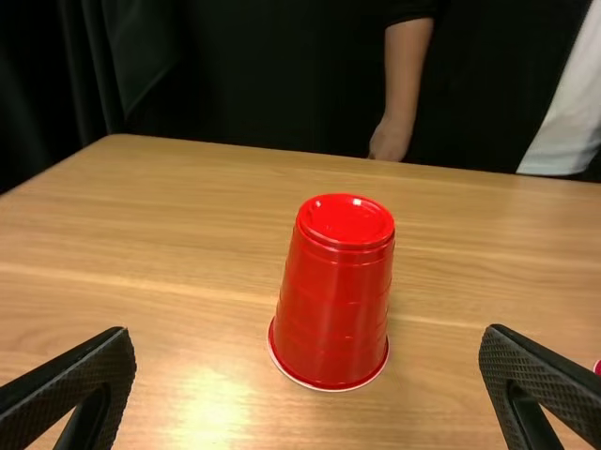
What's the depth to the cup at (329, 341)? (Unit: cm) about 23.7 centimetres
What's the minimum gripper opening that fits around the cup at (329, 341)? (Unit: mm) about 70 millimetres
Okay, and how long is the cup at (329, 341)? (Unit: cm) about 13.6 centimetres
